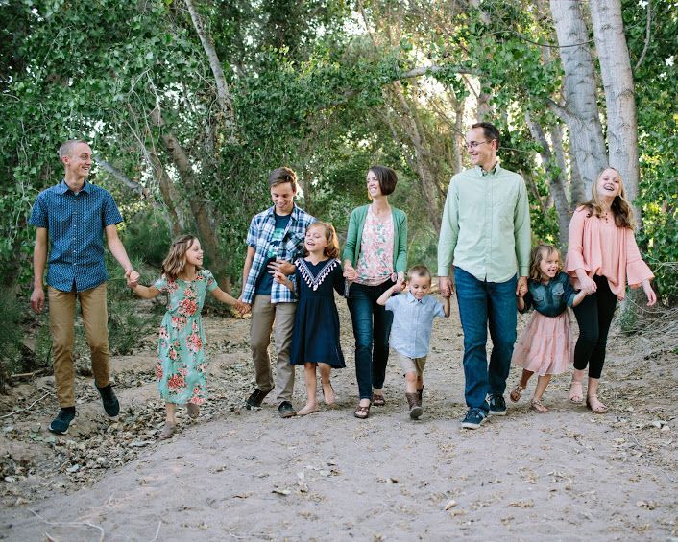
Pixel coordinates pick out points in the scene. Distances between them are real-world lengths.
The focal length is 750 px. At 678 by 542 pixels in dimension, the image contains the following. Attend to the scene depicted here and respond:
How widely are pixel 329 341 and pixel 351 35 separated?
12459 millimetres

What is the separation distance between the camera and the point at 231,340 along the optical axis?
1121 centimetres

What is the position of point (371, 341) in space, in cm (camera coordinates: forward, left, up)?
(603, -26, -57)

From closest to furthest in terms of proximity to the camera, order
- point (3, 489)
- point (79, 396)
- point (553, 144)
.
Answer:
point (3, 489) < point (79, 396) < point (553, 144)

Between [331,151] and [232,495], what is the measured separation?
50.5 ft

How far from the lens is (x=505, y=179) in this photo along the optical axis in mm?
5383

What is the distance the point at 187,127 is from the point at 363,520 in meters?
7.88

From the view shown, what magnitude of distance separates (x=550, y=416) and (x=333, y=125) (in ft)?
40.6

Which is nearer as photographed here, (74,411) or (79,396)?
(74,411)

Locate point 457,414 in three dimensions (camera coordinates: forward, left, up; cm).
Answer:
(615, -97, -117)

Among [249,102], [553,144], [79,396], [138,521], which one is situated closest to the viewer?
[138,521]

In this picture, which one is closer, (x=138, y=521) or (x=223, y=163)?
(x=138, y=521)

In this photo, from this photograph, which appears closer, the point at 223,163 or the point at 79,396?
the point at 79,396

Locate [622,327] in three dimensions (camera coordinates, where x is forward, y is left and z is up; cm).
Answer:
(944, -355, -71)

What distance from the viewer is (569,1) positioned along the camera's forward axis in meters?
9.49

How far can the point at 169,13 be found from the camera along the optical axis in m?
11.6

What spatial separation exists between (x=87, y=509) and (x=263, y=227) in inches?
105

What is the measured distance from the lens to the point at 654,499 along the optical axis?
13.1 ft

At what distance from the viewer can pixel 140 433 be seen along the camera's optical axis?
6195mm

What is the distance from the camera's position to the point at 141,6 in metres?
9.62

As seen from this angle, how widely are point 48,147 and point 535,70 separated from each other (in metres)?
5.83

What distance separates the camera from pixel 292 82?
11438 mm

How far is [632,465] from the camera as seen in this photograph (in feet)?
15.0
